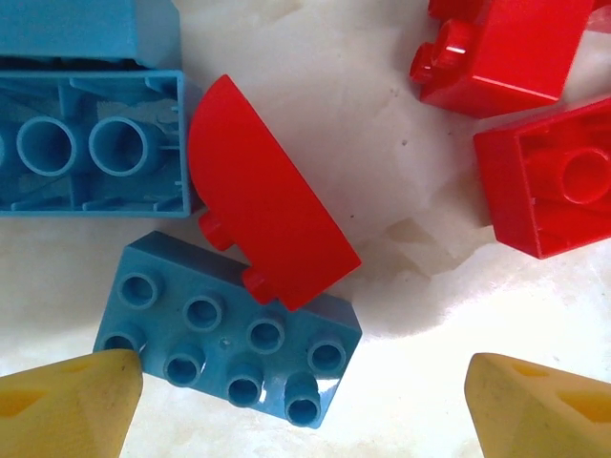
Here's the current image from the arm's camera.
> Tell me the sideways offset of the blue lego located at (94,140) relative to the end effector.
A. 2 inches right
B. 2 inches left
B. 2 inches left
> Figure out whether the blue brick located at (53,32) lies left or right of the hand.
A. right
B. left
B. left
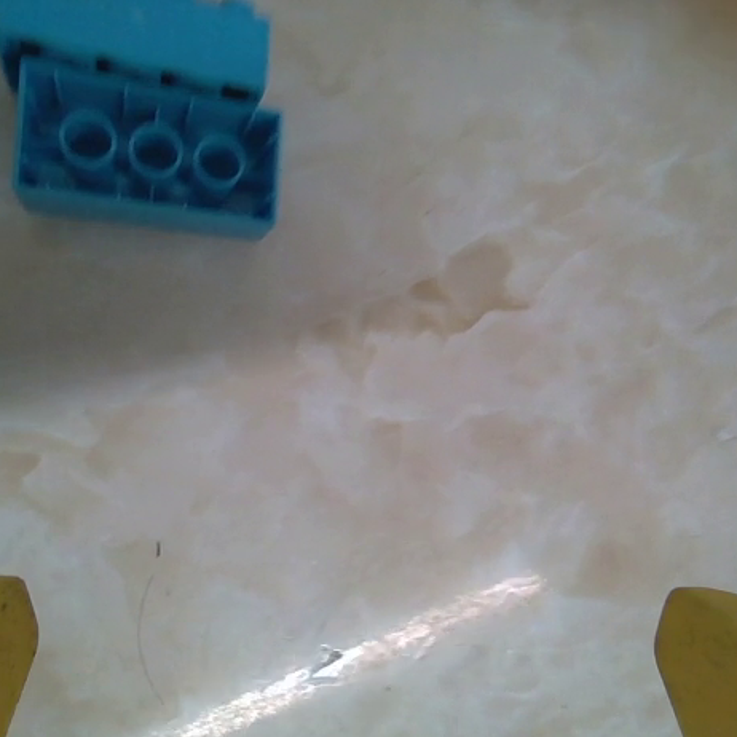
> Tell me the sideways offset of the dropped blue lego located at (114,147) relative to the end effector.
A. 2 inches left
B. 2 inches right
A. 2 inches left
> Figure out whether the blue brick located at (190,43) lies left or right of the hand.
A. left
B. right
A. left
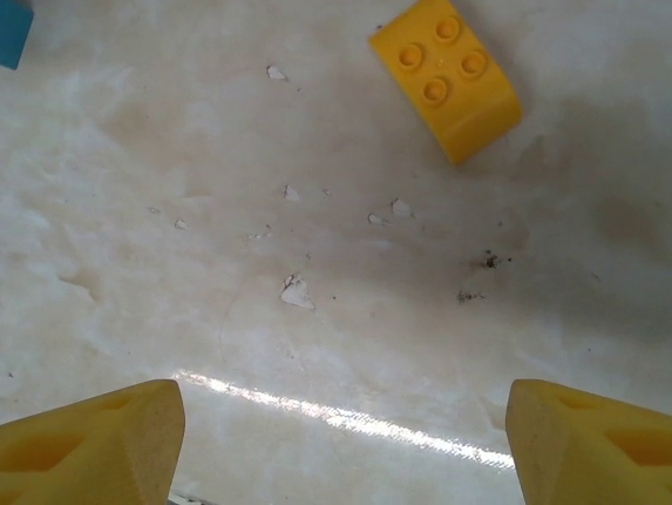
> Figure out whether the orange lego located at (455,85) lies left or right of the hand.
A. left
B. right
B. right
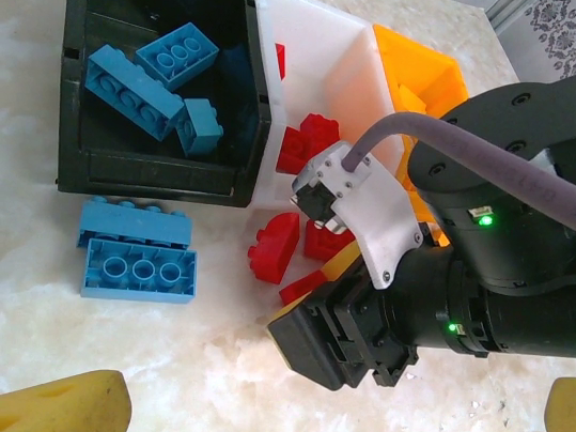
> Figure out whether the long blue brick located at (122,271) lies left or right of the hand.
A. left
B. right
A. left
